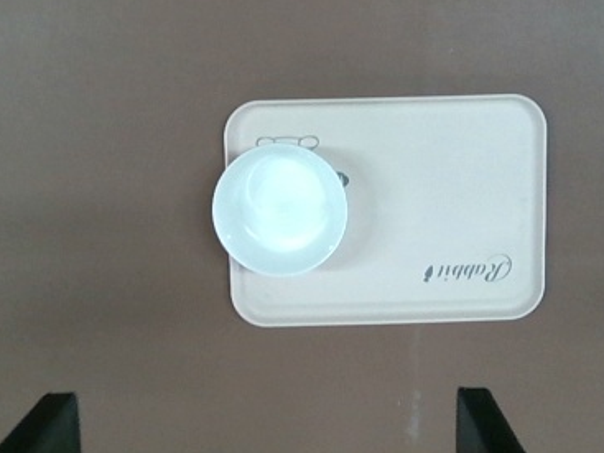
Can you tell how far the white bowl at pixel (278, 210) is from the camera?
around 60.2 centimeters
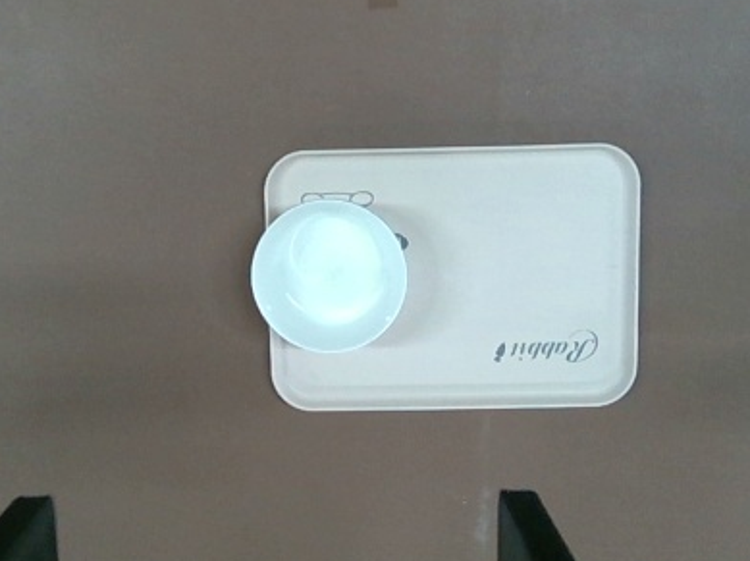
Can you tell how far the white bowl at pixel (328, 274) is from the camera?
around 61.1 centimeters
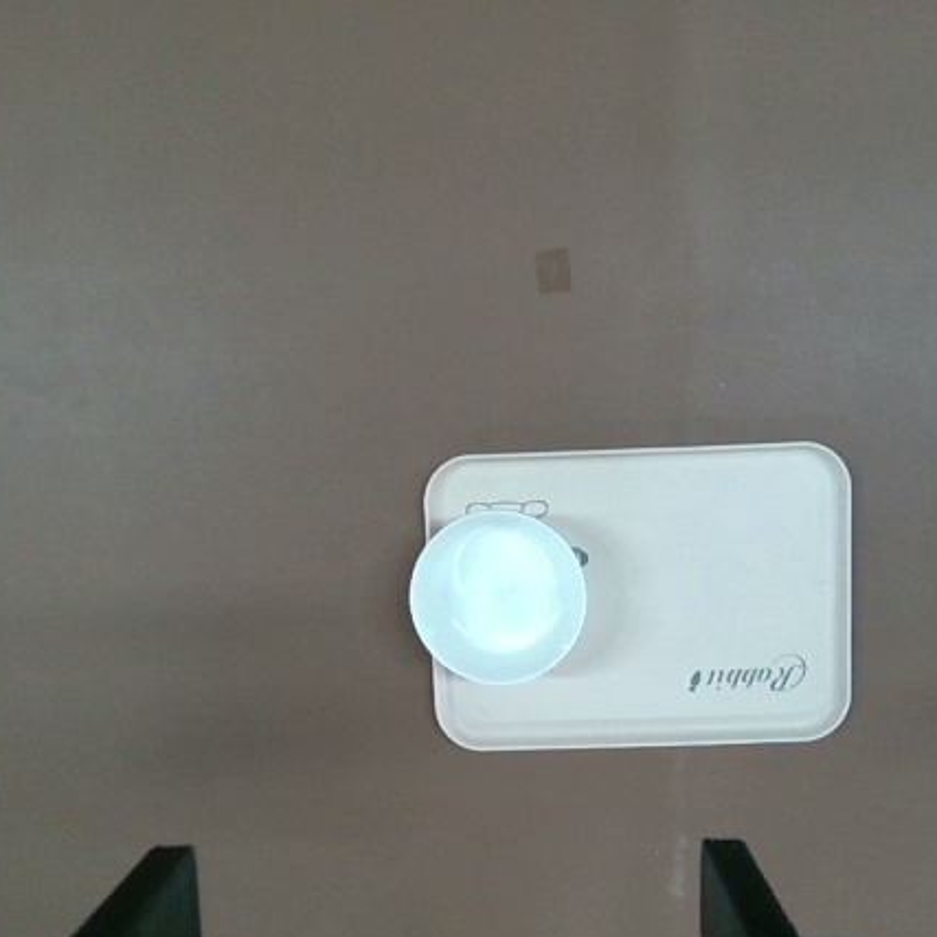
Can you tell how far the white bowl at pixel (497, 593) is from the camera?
around 61.2 centimeters
